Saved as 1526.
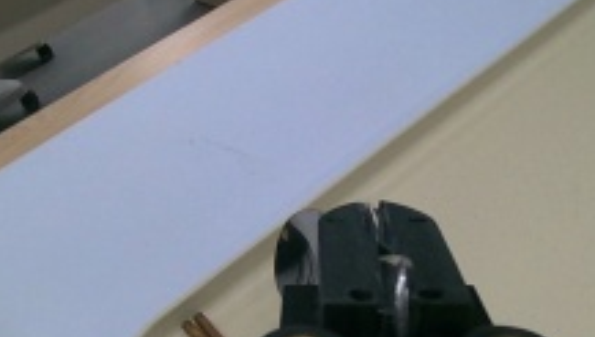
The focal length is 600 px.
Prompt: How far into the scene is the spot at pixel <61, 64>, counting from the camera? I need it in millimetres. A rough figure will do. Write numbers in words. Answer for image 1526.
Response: one thousand nine hundred ninety-four millimetres

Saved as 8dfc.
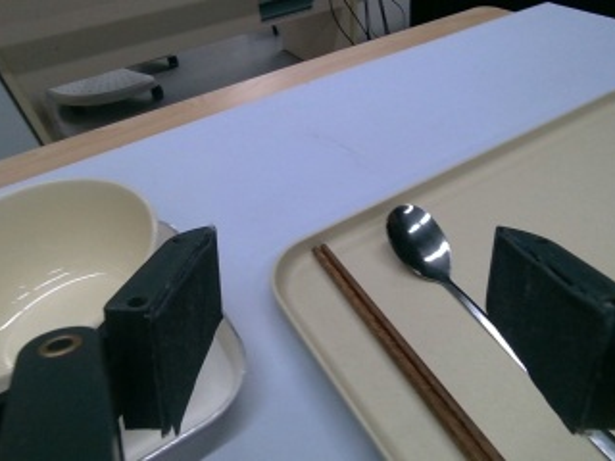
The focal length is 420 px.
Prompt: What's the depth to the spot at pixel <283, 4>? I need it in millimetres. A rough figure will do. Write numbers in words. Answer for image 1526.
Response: four hundred seventy-eight millimetres

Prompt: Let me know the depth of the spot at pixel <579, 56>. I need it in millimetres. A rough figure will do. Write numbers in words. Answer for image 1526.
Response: three hundred twenty-eight millimetres

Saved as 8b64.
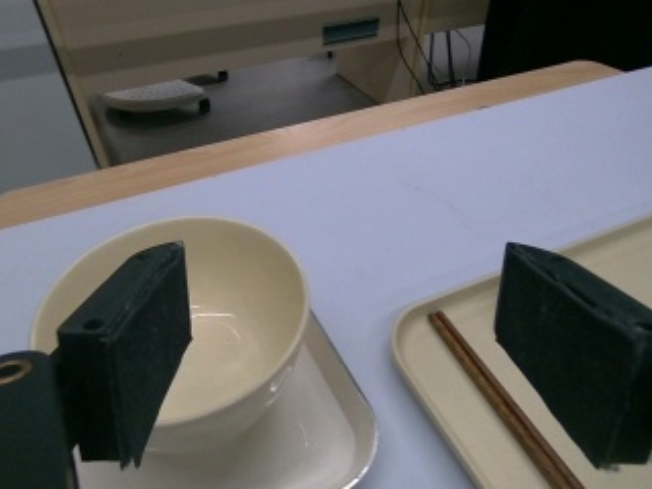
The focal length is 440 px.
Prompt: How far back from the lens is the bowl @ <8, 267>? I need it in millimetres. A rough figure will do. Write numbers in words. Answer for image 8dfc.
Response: two hundred twenty-six millimetres

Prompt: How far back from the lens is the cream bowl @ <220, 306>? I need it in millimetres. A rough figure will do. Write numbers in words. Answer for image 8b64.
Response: two hundred fifty-four millimetres

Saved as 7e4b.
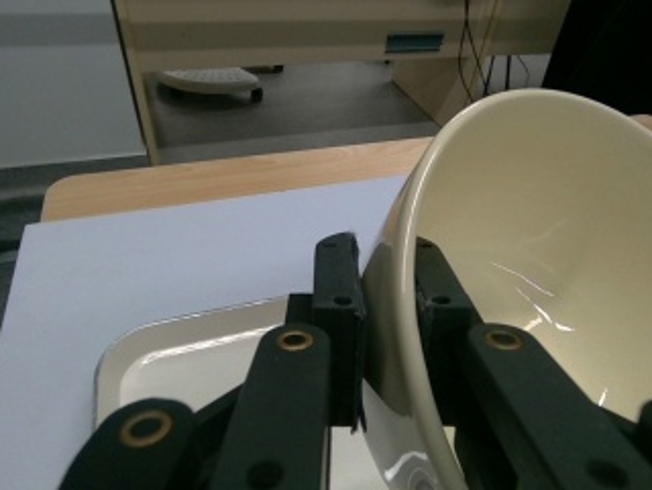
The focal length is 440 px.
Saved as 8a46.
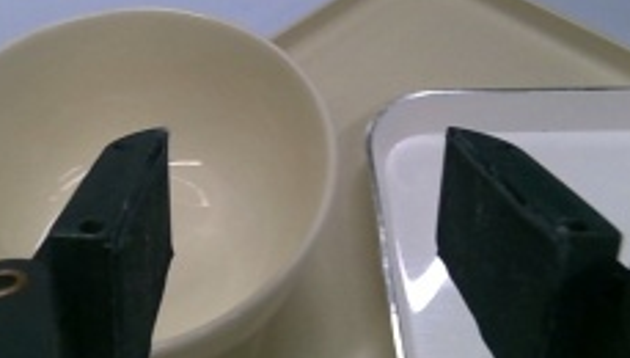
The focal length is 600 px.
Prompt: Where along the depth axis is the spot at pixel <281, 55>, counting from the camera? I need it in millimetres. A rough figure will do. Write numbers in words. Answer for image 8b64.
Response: one thousand four hundred twenty-two millimetres

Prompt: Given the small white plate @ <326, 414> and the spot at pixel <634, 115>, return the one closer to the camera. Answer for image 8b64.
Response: the small white plate @ <326, 414>

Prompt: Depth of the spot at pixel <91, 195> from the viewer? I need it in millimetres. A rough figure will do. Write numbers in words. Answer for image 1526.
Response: three hundred forty-one millimetres

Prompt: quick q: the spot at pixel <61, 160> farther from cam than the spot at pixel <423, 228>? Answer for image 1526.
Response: yes

